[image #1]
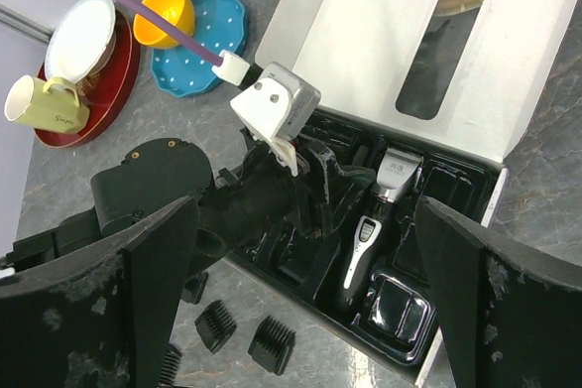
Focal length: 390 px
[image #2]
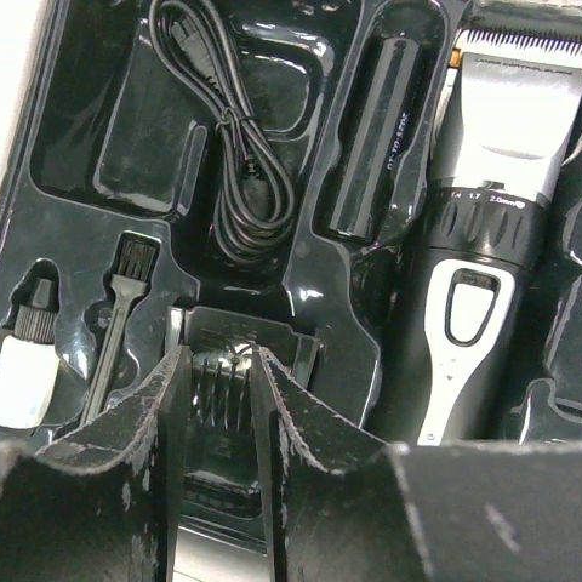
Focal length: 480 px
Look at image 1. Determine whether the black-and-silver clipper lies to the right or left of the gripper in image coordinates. Right.
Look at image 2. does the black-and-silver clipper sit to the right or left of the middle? Right.
